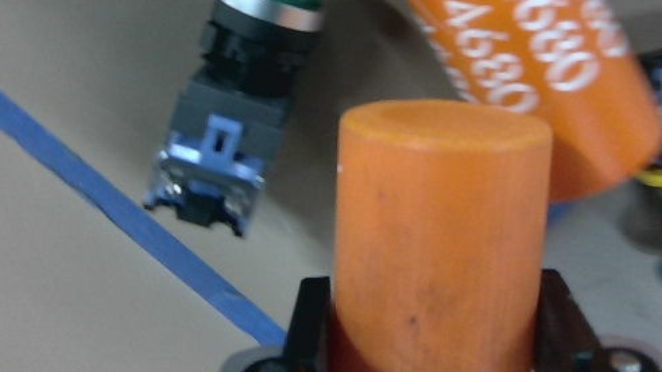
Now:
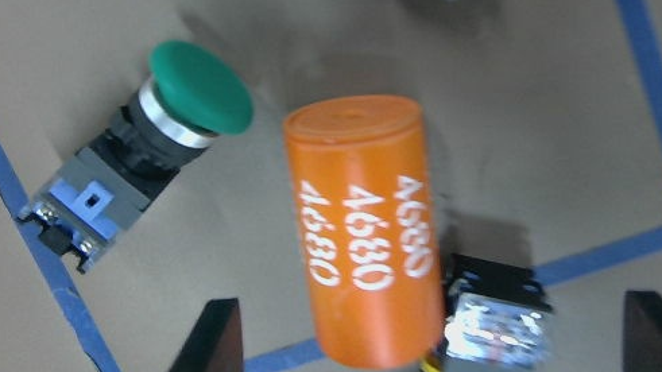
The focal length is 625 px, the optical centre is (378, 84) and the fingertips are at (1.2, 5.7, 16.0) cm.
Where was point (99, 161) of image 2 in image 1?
[209, 90]
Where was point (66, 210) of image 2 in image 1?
[196, 168]
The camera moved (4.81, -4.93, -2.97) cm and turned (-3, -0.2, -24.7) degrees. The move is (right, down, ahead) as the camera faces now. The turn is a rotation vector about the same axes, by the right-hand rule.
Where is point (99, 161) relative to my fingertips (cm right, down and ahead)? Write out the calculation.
Same point in image 1: (209, 90)
Lens distortion: small
Corrected for the turn = (209, 90) rotated by (3, 0.2, 24.7) degrees = (231, -13)
Disparity in y = -13 - 161 = -174 px
Pixels from centre = -13 - 84 = -97 px
Depth = (focal length · move down - pixels from centre · move ahead) / disparity = (625 · (-4.93) - (-97) · (-2.97)) / (-174) = (-3081.25 - 288.09) / (-174) = -3369.34 / (-174) = 19.4 cm
Right of the camera = (x - centre x) · depth / focal length = (99 - 378) · 19.4 / 625 = -8.7 cm
Down from the camera = (y - centre y) · depth / focal length = (161 - 84) · 19.4 / 625 = 2.4 cm
From the fingertips = (right, down, depth) - fingertips = (-8.7, 2.4, 19.4) - (1.2, 5.7, 16.0) = (-9.9, -3.3, 3.4) cm
Between the fingers? no
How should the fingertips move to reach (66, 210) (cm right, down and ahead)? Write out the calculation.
Same point in image 1: (196, 168)
Lens distortion: small
Corrected for the turn = (196, 168) rotated by (3, 0.2, 24.7) degrees = (187, 53)
Disparity in y = 53 - 210 = -157 px
Pixels from centre = 53 - 84 = -31 px
Depth = (focal length · move down - pixels from centre · move ahead) / disparity = (625 · (-4.93) - (-31) · (-2.97)) / (-157) = (-3081.25 - 92.07) / (-157) = -3173.32 / (-157) = 20.2 cm
Right of the camera = (x - centre x) · depth / focal length = (66 - 378) · 20.2 / 625 = -10.1 cm
Down from the camera = (y - centre y) · depth / focal length = (210 - 84) · 20.2 / 625 = 4.1 cm
From the fingertips = (right, down, depth) - fingertips = (-10.1, 4.1, 20.2) - (1.2, 5.7, 16.0) = (-11.3, -1.6, 4.2) cm
Between the fingers? no
